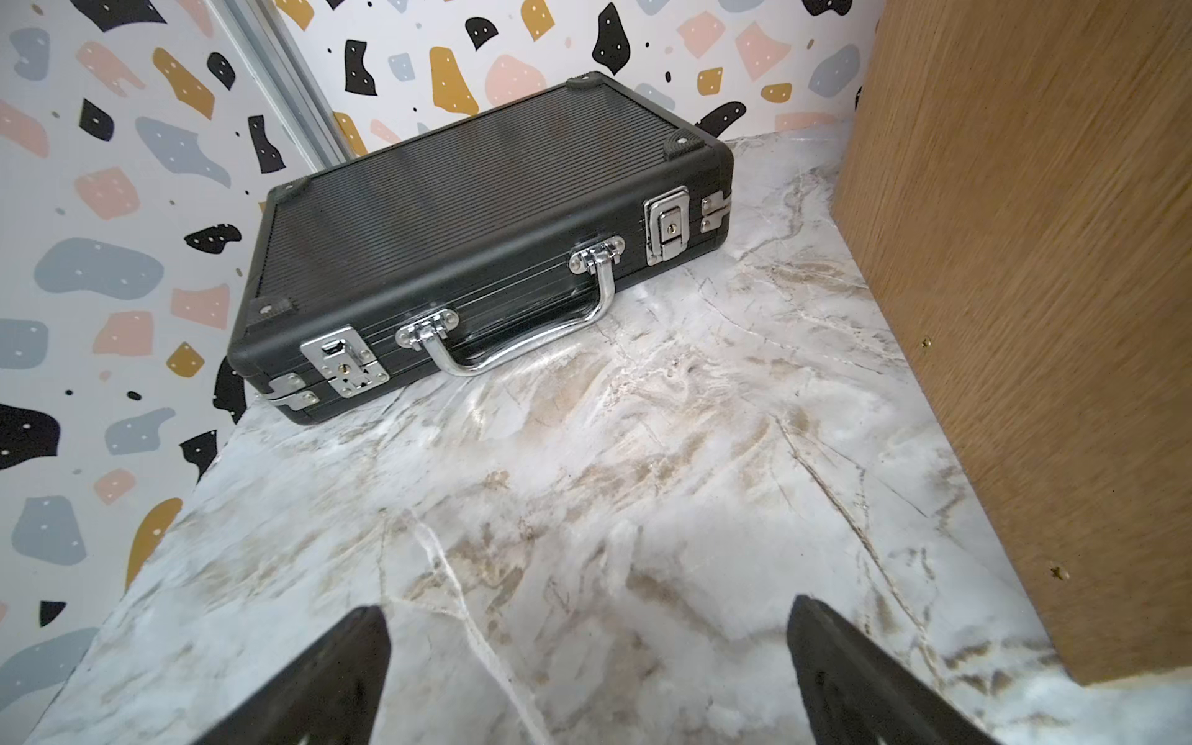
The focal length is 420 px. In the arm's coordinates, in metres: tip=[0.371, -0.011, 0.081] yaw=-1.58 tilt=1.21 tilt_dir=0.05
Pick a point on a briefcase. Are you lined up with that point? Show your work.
Briefcase: pixel (453, 249)
Spot straight below the gripper: (623, 684)
Offset right in the picture ≈ -0.076 m
Offset up in the picture ≈ 0.179 m
Picture right, in the arm's axes = (cos(yaw), sin(yaw)) = (cos(-1.58), sin(-1.58)) = (-0.009, -1.000)
Picture up, in the arm's axes = (-sin(yaw), cos(yaw)) = (1.000, -0.009)
Move = offset right × picture right + offset up × picture up = -0.076 × (-0.009, -1.000) + 0.179 × (1.000, -0.009) = (0.180, 0.074) m
New position = tip + move = (0.371, -0.011) + (0.180, 0.074) = (0.551, 0.063) m
Length of the move = √(0.180² + 0.074²) = 0.195 m
Lined up (within 0.02 m)? 0.195 ≥ 0.02, so no
